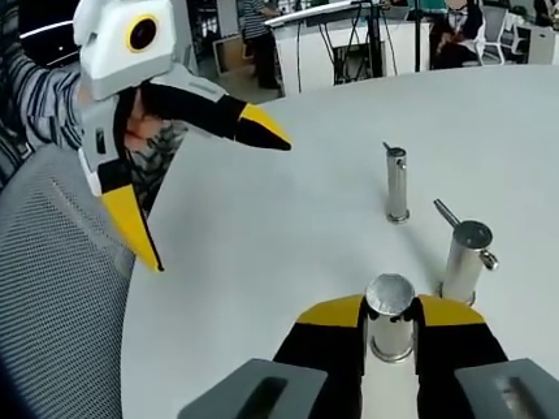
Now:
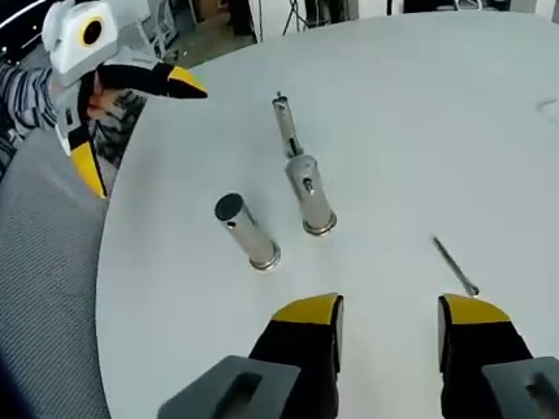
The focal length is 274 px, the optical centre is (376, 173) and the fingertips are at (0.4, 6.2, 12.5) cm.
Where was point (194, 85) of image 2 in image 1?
[273, 130]
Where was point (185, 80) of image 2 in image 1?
[261, 122]
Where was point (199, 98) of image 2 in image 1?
[276, 149]
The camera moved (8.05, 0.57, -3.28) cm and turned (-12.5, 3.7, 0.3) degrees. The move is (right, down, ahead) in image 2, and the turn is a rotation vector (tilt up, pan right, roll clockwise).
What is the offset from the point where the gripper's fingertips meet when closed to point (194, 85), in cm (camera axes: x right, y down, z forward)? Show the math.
Same point in image 1: (273, 130)
Lens distortion: too large to triangulate
Depth ~ 20.7 cm
Right of the camera ~ -17.2 cm
Down from the camera ~ -8.4 cm
Offset = (right, down, depth) - fingertips = (-17.2, -8.4, 20.7) - (0.4, 6.2, 12.5) = (-17.6, -14.6, 8.2) cm
Would the fingertips close on that exact spot? no
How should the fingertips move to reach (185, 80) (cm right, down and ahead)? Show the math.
Same point in image 1: (261, 122)
Lens distortion: too large to triangulate
Depth ~ 20.1 cm
Right of the camera ~ -18.1 cm
Down from the camera ~ -8.9 cm
Offset = (right, down, depth) - fingertips = (-18.1, -8.9, 20.1) - (0.4, 6.2, 12.5) = (-18.5, -15.1, 7.6) cm
Would the fingertips close on that exact spot? no
